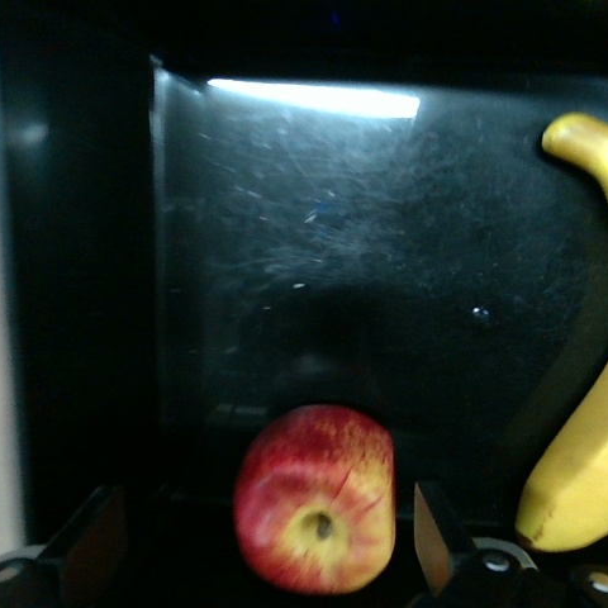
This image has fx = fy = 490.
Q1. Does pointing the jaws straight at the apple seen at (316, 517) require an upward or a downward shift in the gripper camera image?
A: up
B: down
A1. B

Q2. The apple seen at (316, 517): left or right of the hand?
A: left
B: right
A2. B

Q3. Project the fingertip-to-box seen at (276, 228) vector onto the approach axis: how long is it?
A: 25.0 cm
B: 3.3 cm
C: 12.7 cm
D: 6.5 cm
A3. D

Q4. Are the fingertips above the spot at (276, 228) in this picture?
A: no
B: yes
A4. A

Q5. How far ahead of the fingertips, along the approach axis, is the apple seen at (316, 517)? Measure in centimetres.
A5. 2.3 cm.

